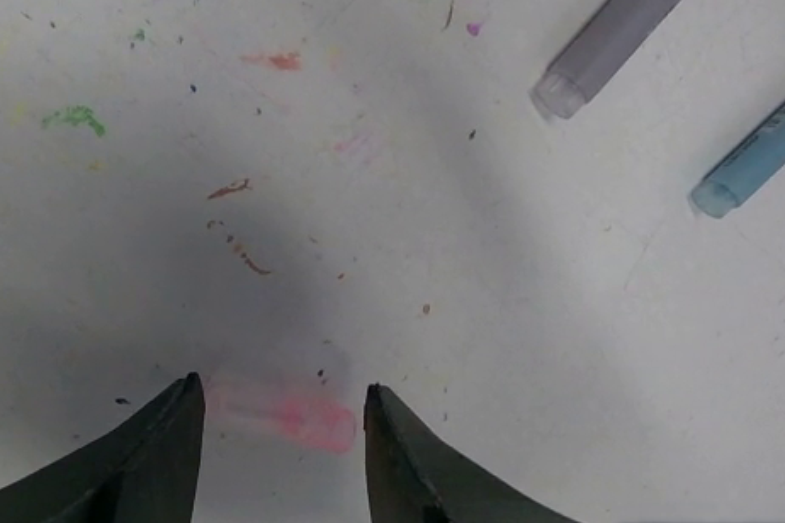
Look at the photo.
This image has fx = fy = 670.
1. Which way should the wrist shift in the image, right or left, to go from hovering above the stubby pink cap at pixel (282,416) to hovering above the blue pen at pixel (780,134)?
Right.
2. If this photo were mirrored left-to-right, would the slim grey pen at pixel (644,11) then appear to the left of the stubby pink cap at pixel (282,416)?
Yes.
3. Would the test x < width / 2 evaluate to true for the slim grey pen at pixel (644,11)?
No.
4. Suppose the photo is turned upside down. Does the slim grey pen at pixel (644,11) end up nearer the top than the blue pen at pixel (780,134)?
No.
